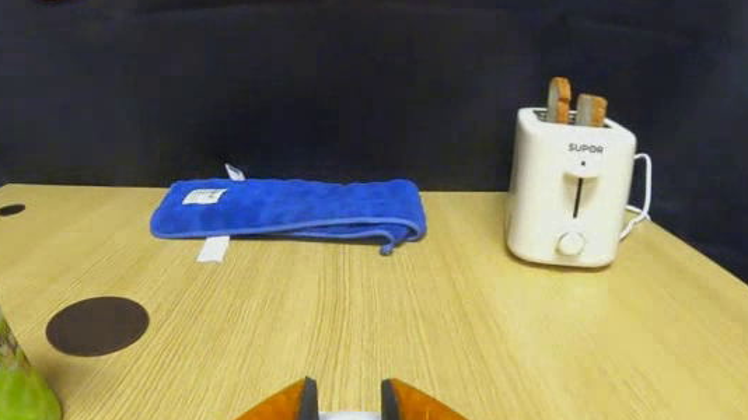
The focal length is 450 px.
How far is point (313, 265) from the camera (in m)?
0.49
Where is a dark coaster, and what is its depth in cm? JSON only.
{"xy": [98, 325], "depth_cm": 34.2}
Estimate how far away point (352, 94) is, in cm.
68.4
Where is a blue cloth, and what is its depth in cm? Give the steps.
Pixel: (299, 209)
Endpoints: (153, 217), (425, 217)
Apparent span = 425 - 153 = 272 px
Real span: about 37.3 cm
Depth = focal length * real span / apparent span = 450 * 37.3 / 272 = 61.7 cm
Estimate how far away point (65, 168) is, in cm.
72.6
